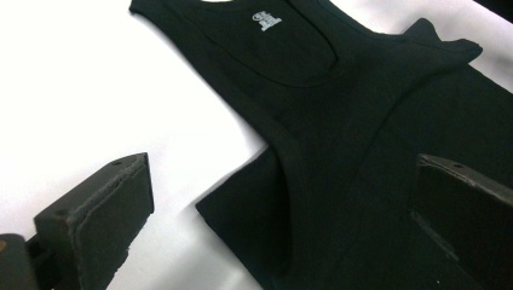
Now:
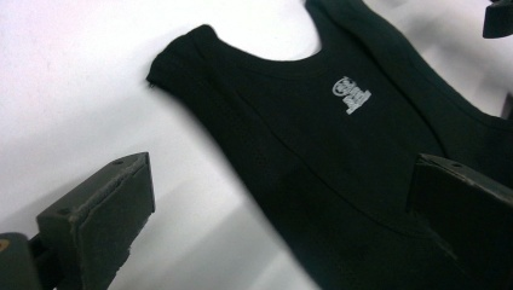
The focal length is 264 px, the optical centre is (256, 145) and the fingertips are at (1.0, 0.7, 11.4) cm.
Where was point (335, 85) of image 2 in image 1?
[255, 14]
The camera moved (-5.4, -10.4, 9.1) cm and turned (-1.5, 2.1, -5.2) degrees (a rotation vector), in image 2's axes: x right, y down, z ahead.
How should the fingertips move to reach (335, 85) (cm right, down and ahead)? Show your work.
Match in image 1: (255, 14)
Lens distortion: small
Without the rotation = (255, 14) rotated by (1.5, -2.1, 5.2) degrees = (258, 5)
Parallax in y = 5 - 85 = -80 px
Pixels from centre = 5 - 145 = -140 px
Depth = (focal length * move down - pixels from centre * move ahead) / parallax = (264 * (-10.4) - (-140) * 9.1) / (-80) = (-2745.6 - (-1274)) / (-80) = -1471.6 / (-80) = 18.4 cm
Right of the camera = (x - centre x) * depth / focal length = (335 - 256) * 18.4 / 264 = 5.5 cm
Down from the camera = (y - centre y) * depth / focal length = (85 - 145) * 18.4 / 264 = -4.2 cm
Offset = (right, down, depth) - fingertips = (5.5, -4.2, 18.4) - (1.0, 0.7, 11.4) = (4.5, -4.9, 7.0) cm
Between the fingers? no
